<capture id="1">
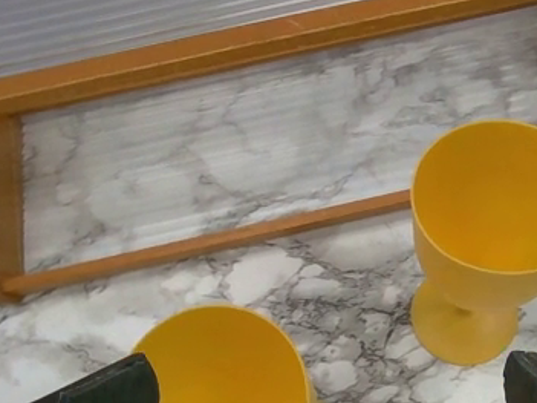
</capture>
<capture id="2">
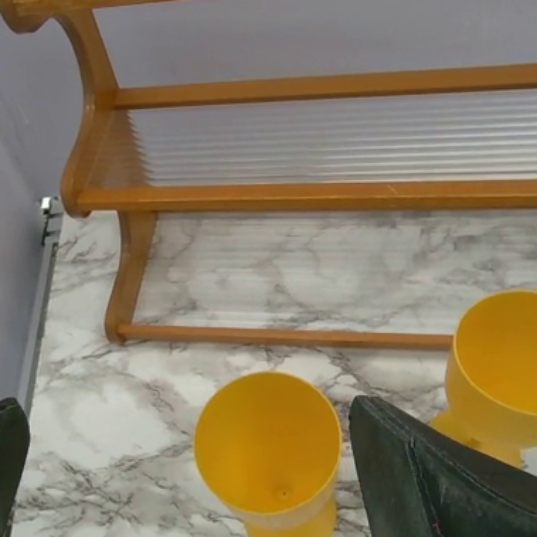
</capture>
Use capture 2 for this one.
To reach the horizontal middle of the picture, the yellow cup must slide left.
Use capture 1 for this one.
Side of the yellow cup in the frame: right.
